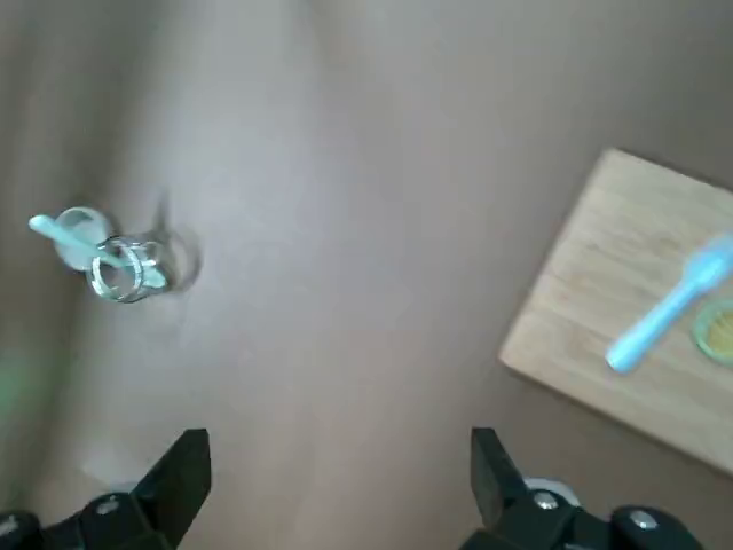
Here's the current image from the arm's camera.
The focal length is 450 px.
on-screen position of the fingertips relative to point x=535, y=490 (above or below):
Above
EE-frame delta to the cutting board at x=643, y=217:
Right by 27 cm, up by 8 cm, forward by 28 cm
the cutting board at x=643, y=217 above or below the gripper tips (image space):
Above
